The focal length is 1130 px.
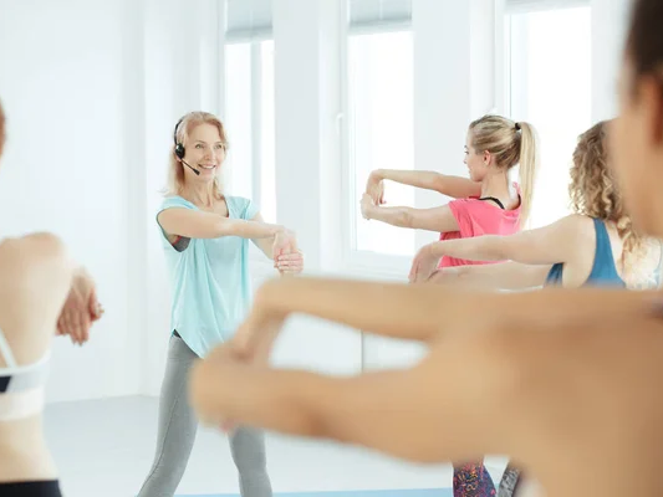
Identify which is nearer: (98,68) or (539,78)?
(539,78)

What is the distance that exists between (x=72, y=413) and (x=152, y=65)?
91.1 inches

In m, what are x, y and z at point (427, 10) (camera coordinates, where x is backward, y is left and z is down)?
(-5.73, -0.49, -1.21)

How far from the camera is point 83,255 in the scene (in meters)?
7.33

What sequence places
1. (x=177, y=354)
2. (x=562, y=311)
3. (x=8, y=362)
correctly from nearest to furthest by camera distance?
(x=562, y=311), (x=8, y=362), (x=177, y=354)

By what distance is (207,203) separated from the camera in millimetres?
4007

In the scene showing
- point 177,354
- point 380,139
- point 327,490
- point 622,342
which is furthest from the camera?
point 380,139

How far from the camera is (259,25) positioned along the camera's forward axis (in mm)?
7284

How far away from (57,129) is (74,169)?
0.27 metres

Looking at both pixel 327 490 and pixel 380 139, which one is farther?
pixel 380 139

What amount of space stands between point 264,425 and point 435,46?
17.3ft

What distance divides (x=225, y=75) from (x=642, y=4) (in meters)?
7.08

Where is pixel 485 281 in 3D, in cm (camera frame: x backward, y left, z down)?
(-263, -36, 8)

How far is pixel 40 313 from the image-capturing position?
1847mm

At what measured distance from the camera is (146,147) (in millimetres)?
7391

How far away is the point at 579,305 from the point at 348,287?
13cm

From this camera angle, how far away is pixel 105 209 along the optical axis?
7406 mm

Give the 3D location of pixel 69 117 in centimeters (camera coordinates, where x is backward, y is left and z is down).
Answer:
(-725, 168, -84)

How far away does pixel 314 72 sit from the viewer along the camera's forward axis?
6574mm

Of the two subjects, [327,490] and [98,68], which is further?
[98,68]

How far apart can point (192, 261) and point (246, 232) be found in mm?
291

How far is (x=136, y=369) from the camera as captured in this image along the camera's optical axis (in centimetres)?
759

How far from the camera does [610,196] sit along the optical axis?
2726mm
